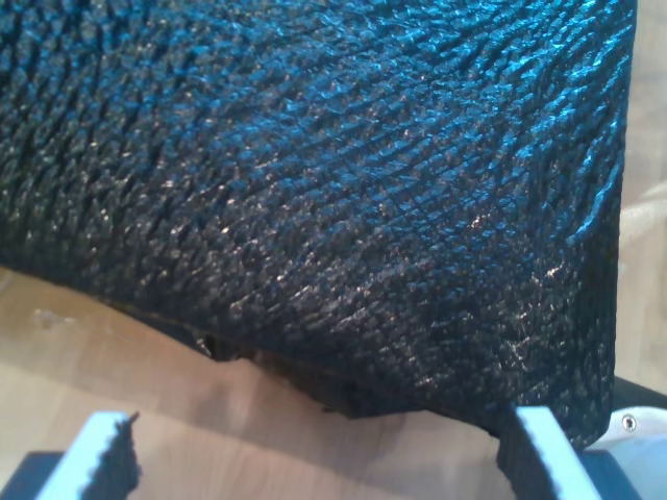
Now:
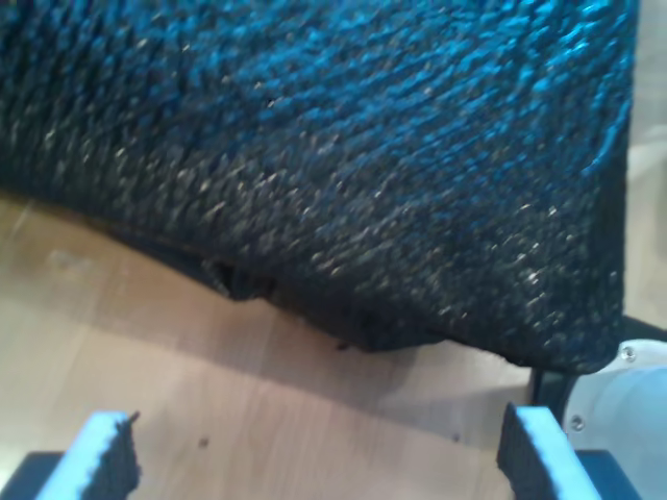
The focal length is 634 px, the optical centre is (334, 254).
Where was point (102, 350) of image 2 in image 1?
[80, 413]
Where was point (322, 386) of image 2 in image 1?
[305, 453]
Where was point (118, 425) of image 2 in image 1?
on the gripper
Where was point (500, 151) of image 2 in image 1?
[480, 219]
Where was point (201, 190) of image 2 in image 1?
[170, 259]
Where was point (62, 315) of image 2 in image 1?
[42, 376]
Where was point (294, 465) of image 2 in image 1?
out of view
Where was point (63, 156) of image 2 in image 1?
[32, 227]
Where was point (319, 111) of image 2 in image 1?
[292, 181]
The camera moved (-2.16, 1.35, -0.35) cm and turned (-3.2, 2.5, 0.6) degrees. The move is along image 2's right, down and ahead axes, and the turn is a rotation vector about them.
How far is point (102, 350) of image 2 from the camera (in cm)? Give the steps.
Same point in image 1: (80, 413)
Lens distortion: small
With the camera's turn undone = (80, 413) rotated by (3.2, -2.5, -0.6) degrees = (52, 381)
Parallax in x = 52 − 102 = -50 px
Pixels from centre = 52 − 334 = -282 px
Depth = (focal length × move right − pixels from centre × move ahead) / parallax = (634 × (-2.16) − (-282) × (-0.35)) / (-50) = (-1369.44 − 98.7) / (-50) = -1468.14 / (-50) = 29.4 cm
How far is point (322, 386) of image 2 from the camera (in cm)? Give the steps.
Same point in image 1: (305, 453)
Lens distortion: small
With the camera's turn undone = (305, 453) rotated by (3.2, -2.5, -0.6) degrees = (280, 416)
Parallax in x = 280 − 322 = -42 px
Pixels from centre = 280 − 334 = -54 px
Depth = (focal length × move right − pixels from centre × move ahead) / parallax = (634 × (-2.16) − (-54) × (-0.35)) / (-42) = (-1369.44 − 18.9) / (-42) = -1388.34 / (-42) = 33.1 cm
